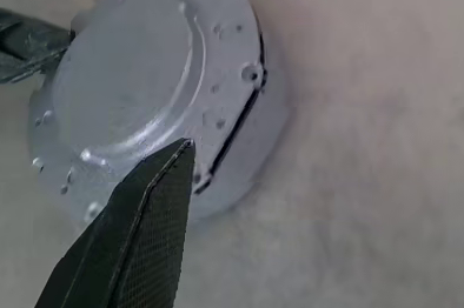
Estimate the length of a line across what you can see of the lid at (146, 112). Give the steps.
Actual size ≈ 8.8 cm
Opposite edges: (43, 180), (263, 36)
Size in the image = √((263 - 43)² + (180 - 36)²) = 263 px
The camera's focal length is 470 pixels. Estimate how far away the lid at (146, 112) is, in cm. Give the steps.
Depth = focal length · actual size / size in the image = 470 · 8.8 / 263 = 15.7 cm
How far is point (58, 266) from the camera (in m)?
0.066
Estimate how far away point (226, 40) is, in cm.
14.8
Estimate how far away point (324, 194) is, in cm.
14.3
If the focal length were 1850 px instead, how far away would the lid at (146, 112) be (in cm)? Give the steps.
Depth = focal length · actual size / size in the image = 1850 · 8.8 / 263 = 61.9 cm
